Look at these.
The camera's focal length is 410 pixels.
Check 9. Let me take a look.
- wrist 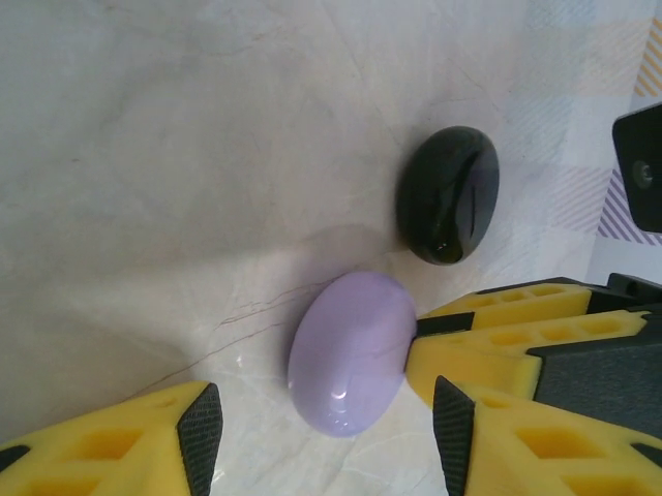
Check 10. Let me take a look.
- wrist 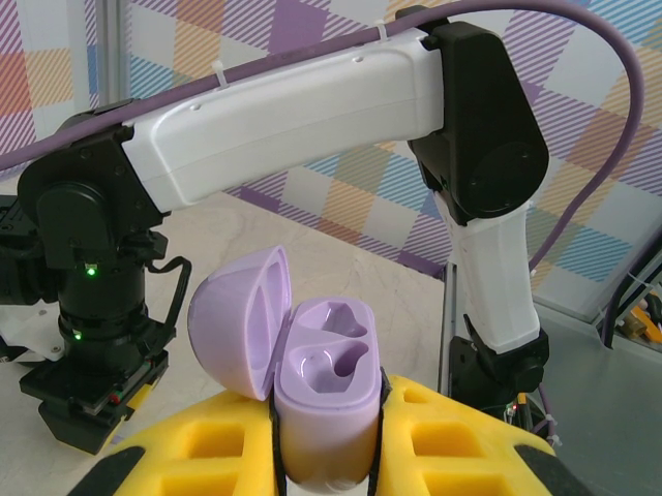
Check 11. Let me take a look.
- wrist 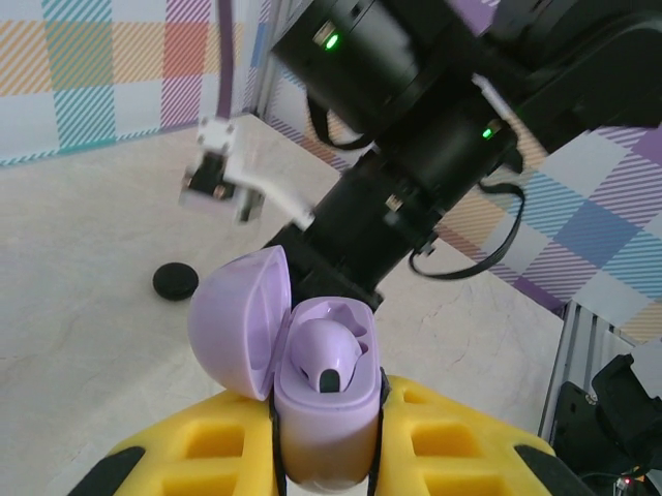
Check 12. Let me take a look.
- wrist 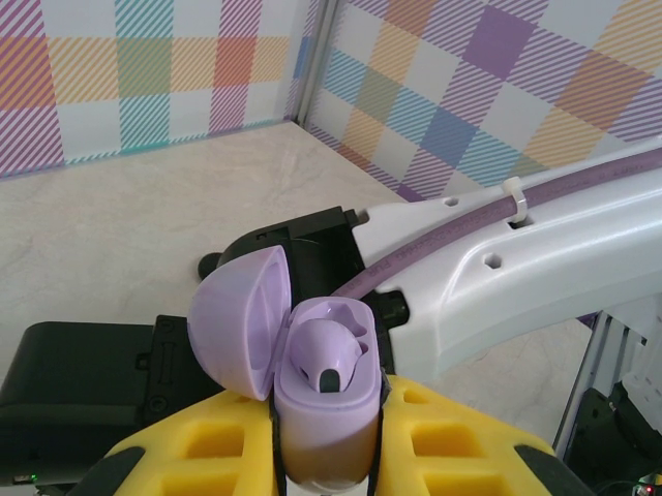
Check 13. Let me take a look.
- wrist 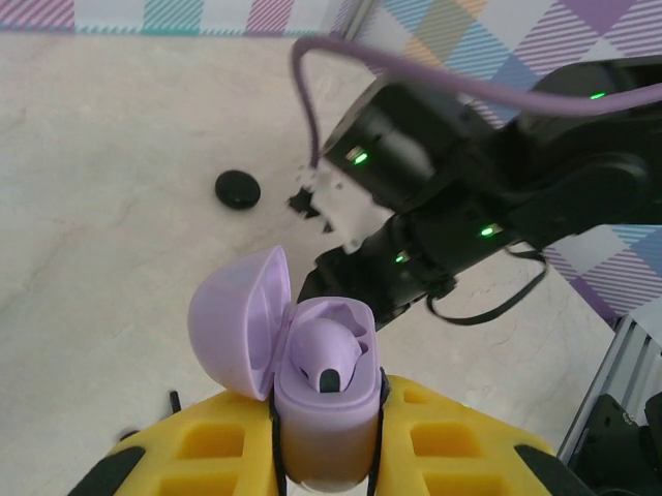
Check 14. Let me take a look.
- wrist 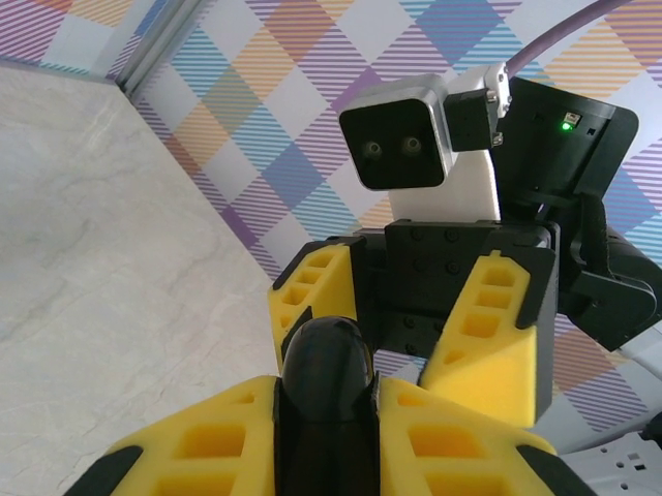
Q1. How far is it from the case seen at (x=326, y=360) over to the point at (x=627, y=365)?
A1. Around 74.2 centimeters.

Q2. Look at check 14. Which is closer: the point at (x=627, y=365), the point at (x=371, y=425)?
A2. The point at (x=371, y=425).

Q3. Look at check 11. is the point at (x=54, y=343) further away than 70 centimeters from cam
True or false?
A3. False.

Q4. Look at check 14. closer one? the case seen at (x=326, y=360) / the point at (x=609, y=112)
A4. The case seen at (x=326, y=360).

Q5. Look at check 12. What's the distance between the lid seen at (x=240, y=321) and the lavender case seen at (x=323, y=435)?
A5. Around 2.5 centimeters.

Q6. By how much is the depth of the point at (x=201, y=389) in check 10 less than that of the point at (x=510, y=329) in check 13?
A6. 8.4 centimeters.

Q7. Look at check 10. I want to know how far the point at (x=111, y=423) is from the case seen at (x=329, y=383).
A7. Around 30.1 centimeters.

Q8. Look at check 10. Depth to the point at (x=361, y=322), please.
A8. Around 9.2 centimeters.

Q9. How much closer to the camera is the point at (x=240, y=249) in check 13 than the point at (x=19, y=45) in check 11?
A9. 7.4 centimeters.

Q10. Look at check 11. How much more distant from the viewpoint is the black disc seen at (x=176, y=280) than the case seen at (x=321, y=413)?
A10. Around 38.3 centimeters.

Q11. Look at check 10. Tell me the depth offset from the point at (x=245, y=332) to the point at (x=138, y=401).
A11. Around 29.7 centimeters.

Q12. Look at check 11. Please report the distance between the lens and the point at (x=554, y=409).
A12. Around 50.9 centimeters.

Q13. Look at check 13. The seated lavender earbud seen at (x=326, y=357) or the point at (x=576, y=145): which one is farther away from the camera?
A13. The point at (x=576, y=145).

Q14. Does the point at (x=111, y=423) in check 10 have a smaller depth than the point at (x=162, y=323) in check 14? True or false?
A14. True.

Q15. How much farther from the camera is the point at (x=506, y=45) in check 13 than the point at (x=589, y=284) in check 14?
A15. 43.9 centimeters.

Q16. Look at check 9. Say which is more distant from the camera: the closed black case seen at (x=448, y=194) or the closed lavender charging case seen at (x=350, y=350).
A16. The closed black case.

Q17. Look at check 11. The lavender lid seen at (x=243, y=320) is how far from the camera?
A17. Around 6.8 centimeters.

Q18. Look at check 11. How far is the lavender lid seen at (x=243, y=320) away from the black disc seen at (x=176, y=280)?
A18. Around 41.2 centimeters.

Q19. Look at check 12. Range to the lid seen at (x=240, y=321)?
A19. Around 7.6 centimeters.

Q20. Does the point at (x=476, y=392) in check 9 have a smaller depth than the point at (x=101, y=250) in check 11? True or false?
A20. True.

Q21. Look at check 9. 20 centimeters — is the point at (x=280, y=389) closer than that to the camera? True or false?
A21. True.

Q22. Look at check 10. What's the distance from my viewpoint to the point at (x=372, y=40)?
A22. Around 23.4 centimeters.

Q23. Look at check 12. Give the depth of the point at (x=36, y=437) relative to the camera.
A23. Around 14.5 centimeters.

